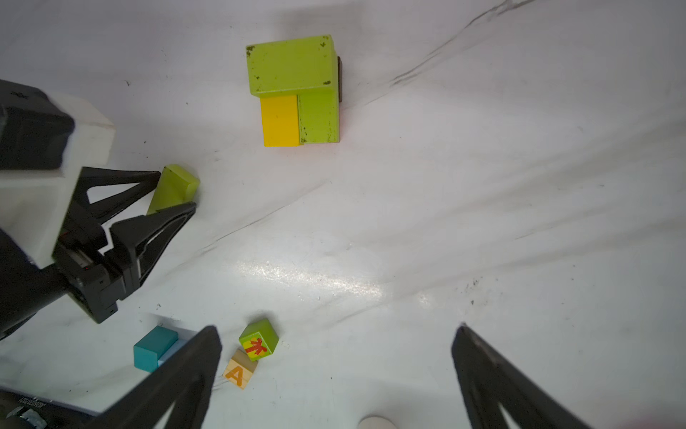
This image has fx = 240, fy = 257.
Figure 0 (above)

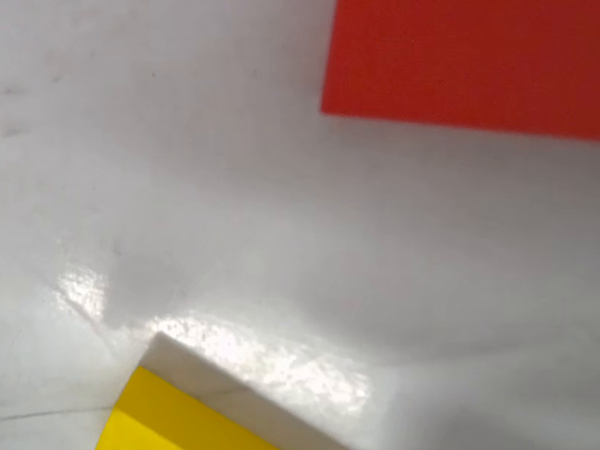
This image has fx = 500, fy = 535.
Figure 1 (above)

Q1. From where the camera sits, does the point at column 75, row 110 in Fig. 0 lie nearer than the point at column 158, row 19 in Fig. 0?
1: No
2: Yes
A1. 2

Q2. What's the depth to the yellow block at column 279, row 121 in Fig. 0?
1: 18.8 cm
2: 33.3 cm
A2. 1

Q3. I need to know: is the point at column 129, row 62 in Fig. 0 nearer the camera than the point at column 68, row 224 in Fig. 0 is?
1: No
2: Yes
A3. 1

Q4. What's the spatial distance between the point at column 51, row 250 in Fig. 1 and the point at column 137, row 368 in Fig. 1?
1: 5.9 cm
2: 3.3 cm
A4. 2

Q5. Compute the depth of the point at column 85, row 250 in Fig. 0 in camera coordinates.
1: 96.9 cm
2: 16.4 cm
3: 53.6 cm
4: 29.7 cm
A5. 2

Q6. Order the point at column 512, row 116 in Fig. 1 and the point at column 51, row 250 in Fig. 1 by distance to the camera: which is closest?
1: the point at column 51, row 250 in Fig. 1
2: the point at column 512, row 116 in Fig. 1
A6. 2

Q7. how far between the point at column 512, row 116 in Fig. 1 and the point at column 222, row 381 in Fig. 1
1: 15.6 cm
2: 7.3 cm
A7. 2

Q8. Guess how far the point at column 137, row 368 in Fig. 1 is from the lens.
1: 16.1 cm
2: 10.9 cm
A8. 2

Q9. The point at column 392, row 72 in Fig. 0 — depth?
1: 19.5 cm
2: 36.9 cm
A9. 1

